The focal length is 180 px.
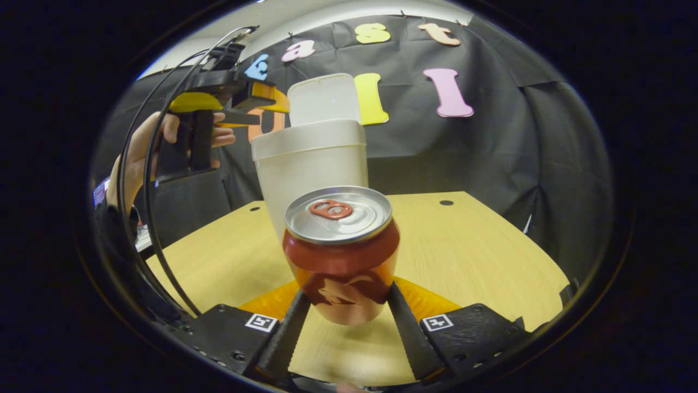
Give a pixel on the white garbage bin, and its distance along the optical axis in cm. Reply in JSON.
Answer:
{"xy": [313, 163], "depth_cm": 25.8}

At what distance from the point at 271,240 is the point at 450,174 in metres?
0.723

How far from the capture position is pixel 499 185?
566mm

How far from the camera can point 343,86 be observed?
1.124 feet

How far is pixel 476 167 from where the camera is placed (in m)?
0.587

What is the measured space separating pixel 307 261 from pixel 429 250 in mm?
331

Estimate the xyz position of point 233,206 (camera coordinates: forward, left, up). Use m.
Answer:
(1.031, 0.842, -0.020)

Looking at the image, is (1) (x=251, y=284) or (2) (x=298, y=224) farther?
(1) (x=251, y=284)

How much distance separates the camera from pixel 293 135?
240 millimetres

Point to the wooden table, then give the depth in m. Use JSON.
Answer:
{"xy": [480, 245], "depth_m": 0.301}

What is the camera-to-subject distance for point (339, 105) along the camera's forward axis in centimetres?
37.3

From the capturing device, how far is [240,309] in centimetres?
6.7

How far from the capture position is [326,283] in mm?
79

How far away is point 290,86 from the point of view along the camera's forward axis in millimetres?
684

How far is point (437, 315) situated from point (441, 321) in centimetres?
1.5

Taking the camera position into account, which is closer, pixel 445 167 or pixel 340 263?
pixel 340 263

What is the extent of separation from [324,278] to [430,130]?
2.348 feet

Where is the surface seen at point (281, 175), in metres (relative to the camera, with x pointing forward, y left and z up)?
(0.271, 0.119, 0.053)

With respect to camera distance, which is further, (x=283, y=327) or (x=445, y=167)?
(x=445, y=167)

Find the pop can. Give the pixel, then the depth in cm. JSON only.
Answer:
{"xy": [340, 254], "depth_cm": 7.4}
